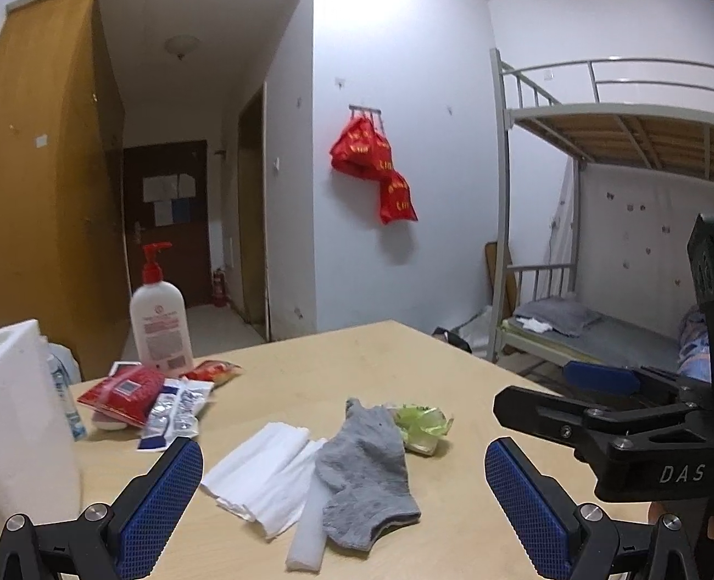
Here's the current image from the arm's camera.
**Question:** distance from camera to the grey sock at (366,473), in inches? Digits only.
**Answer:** 9.7

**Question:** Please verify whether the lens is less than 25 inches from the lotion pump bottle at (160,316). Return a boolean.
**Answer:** true

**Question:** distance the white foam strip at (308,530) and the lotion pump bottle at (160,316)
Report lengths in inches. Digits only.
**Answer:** 13.5

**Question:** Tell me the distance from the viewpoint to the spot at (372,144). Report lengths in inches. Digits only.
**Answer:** 63.5

